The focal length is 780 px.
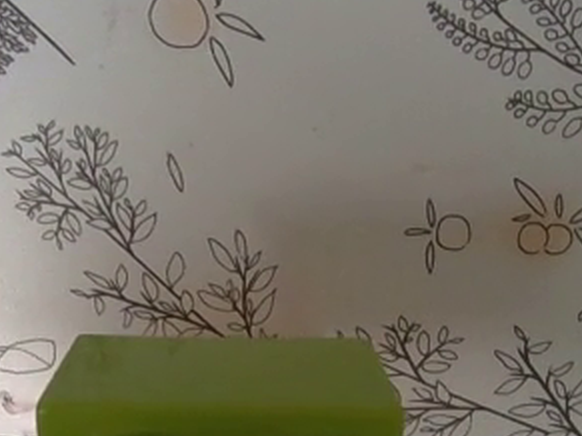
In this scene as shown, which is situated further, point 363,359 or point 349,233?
point 349,233

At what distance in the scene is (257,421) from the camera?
2.75 inches

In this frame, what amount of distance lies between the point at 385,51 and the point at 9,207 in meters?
0.059

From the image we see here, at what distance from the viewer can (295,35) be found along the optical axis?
0.378 ft

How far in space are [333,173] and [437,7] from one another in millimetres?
27

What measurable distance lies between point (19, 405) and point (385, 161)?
69mm

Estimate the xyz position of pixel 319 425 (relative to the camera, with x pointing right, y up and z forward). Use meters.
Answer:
(0.003, -0.019, 0.070)

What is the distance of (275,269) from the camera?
0.122 meters

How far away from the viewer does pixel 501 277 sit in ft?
0.419

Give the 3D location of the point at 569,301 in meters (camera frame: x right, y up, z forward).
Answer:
(0.045, -0.014, 0.131)

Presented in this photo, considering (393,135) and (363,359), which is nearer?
(363,359)

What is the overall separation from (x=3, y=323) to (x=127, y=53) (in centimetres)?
4.5

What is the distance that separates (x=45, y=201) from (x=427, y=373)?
0.067 m

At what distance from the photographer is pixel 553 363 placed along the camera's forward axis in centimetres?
13.3

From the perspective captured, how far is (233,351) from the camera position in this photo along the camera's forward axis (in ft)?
0.269

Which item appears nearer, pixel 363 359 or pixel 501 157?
pixel 363 359

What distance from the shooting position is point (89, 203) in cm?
11.6

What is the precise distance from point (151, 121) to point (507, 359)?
6.9cm

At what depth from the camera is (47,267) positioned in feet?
0.383

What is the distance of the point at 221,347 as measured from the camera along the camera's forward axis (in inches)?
3.28

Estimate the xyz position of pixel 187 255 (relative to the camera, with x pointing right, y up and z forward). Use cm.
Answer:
(-1.6, -0.6, 12.0)
